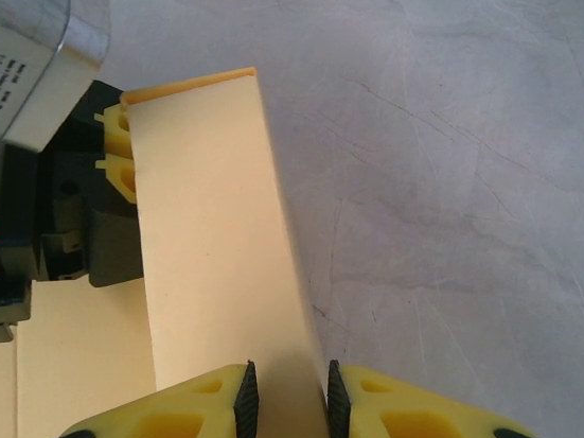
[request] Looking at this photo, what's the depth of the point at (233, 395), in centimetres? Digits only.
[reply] 7.3
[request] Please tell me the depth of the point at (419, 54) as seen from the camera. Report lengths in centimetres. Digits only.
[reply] 23.2
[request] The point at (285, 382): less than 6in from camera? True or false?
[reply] true
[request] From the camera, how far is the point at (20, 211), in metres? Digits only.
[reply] 0.118
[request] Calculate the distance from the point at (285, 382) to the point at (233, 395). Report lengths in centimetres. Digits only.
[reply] 2.4
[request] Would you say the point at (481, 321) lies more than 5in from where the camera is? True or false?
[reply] true
